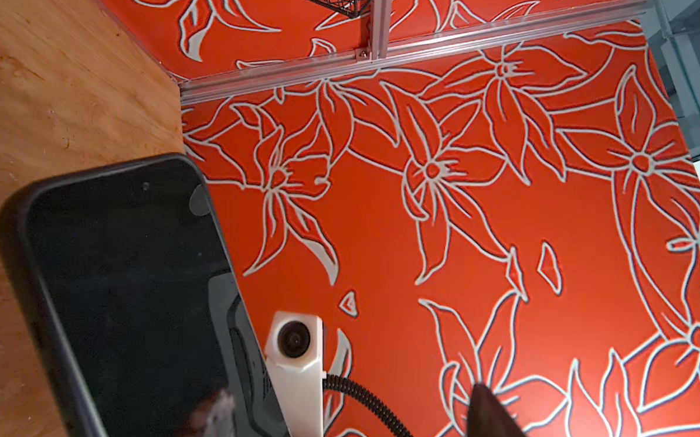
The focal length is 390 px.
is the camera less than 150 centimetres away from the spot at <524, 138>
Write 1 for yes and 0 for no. 1
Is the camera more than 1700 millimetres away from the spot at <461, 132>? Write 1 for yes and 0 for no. 0
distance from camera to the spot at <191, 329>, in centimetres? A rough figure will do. 13 centimetres
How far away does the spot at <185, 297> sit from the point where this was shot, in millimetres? 133 millimetres
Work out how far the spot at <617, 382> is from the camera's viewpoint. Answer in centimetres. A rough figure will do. 70 centimetres
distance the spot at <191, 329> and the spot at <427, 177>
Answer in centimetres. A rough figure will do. 67 centimetres
